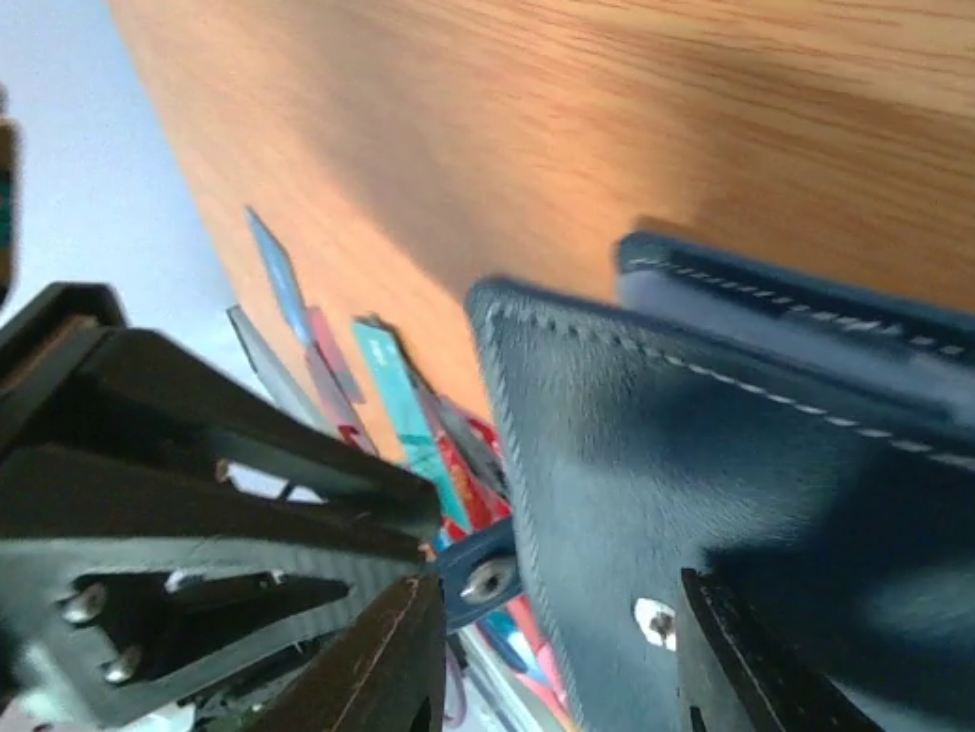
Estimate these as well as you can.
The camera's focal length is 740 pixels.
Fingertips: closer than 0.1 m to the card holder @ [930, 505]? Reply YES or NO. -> YES
